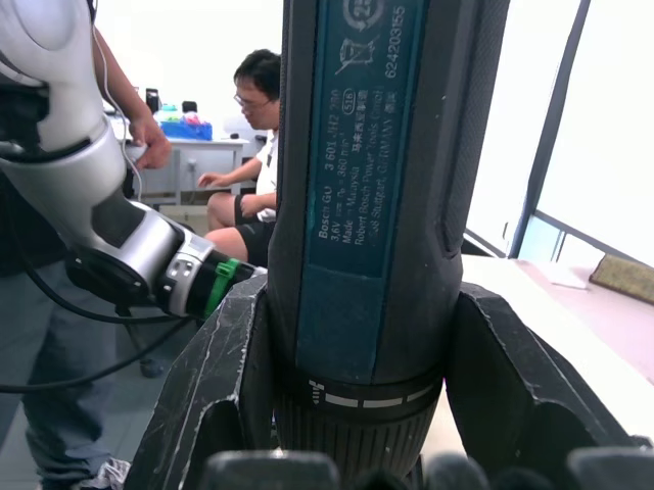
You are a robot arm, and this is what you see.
Can you tell me whether the point at (187, 296) or the point at (521, 357) is closer to the camera?
The point at (521, 357).
Can you tell me whether the point at (337, 140) or the point at (80, 435) is closer to the camera?
The point at (337, 140).
distance camera the point at (346, 450)
[metres]
0.082 m.
Is the point at (464, 383) less than 0.03 m away from where the picture was taken?
No.
Find the depth of the point at (400, 281). [metres]
0.067 m.
